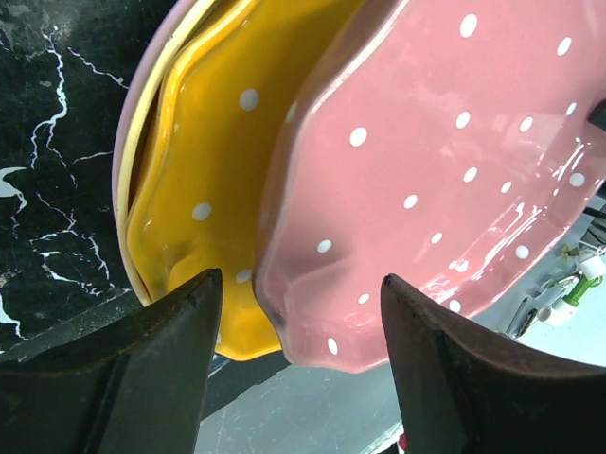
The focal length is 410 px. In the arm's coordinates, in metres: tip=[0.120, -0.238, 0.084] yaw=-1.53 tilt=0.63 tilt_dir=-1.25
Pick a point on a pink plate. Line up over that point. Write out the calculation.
Pink plate: at (442, 163)
Spot straight below the gripper: (298, 278)
Offset right in the picture ≈ 0.063 m
Offset up in the picture ≈ 0.029 m
Picture right, in the arm's axes = (cos(yaw), sin(yaw)) = (cos(-1.53), sin(-1.53)) = (0.041, -0.999)
Picture up, in the arm's axes = (-sin(yaw), cos(yaw)) = (0.999, 0.041)
Move = offset right × picture right + offset up × picture up = 0.063 × (0.041, -0.999) + 0.029 × (0.999, 0.041) = (0.032, -0.062) m
New position = tip + move = (0.120, -0.238) + (0.032, -0.062) = (0.152, -0.300) m
Distance to move = √(0.032² + (-0.062)²) = 0.070 m
Lined up already (within 0.02 m)? 0.070 ≥ 0.02, so no
